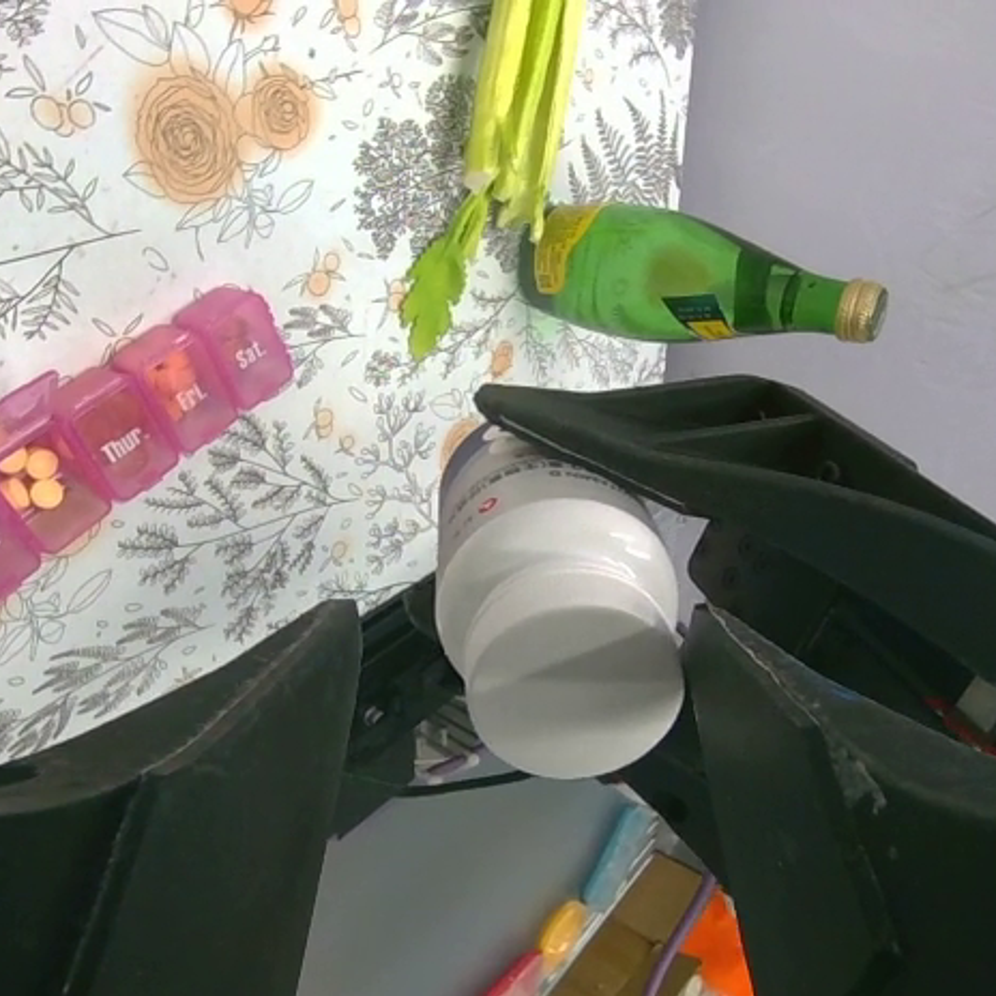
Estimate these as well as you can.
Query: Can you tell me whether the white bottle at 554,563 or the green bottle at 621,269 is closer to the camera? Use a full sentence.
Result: Comparing how far the white bottle at 554,563 and the green bottle at 621,269 are from the camera, the nearer is the white bottle.
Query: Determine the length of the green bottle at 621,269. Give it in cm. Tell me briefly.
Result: End to end, the green bottle at 621,269 spans about 18.7cm.
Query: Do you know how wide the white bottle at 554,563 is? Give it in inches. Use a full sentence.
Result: The width across the white bottle at 554,563 works out to 1.9in.
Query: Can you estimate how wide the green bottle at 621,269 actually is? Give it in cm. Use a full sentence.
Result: A grasp on the green bottle at 621,269 requires a jaw opening of about 5.6cm.
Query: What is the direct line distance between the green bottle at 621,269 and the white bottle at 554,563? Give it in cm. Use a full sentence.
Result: Taking depth into account, the green bottle at 621,269 and the white bottle at 554,563 are 30.0cm apart.
